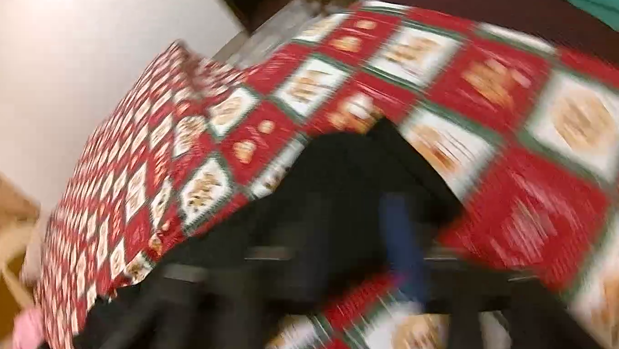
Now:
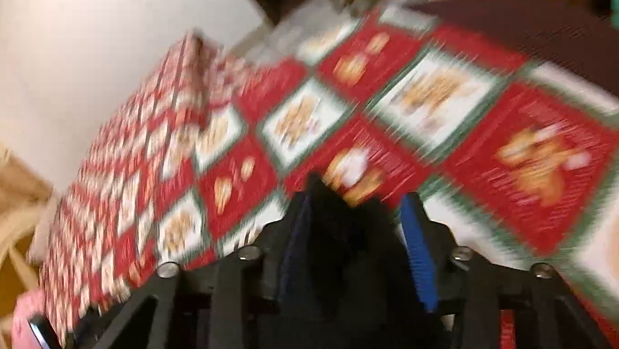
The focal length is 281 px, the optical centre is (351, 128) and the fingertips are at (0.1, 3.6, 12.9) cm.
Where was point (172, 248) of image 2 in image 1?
[198, 205]
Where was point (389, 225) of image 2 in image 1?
[395, 131]
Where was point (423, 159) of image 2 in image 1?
[413, 93]
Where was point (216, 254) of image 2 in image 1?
[247, 196]
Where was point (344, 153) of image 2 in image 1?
[352, 99]
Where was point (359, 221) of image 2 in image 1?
[373, 138]
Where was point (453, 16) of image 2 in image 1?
[422, 1]
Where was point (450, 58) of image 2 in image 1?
[426, 27]
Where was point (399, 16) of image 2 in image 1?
[381, 4]
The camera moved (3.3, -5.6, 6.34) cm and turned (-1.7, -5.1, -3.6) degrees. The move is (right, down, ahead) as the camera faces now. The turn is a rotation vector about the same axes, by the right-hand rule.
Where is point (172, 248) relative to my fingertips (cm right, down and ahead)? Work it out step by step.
Match in image 1: (198, 205)
Lens distortion: too large to triangulate
Estimated depth ≈ 23.2 cm
Right of the camera ≈ -18.9 cm
Down from the camera ≈ 12.6 cm
Offset = (right, down, depth) − fingertips = (-18.9, 12.6, 23.2) − (0.1, 3.6, 12.9) = (-19.0, 9.0, 10.3) cm
Is that point where the fingertips would close? no
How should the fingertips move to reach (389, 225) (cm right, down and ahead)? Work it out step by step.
Match in image 1: (395, 131)
Lens distortion: small
Corrected for the turn = (395, 131) rotated by (1.7, 5.1, 3.6) degrees = (421, 126)
Parallax in y = 126 − 225 = -99 px
Pixels from centre = 126 − 128 = -2 px
Depth = (focal length × move down − pixels from centre × move ahead) / parallax = (281 × (-5.6) − (-2) × 6.34) / (-99) = (-1573.6 − (-12.68)) / (-99) = -1560.92 / (-99) = 15.8 cm
Right of the camera ≈ 2.2 cm
Down from the camera ≈ 5.8 cm
Offset = (right, down, depth) − fingertips = (2.2, 5.8, 15.8) − (0.1, 3.6, 12.9) = (2.1, 2.2, 2.9) cm
Is that point where the fingertips would close? no
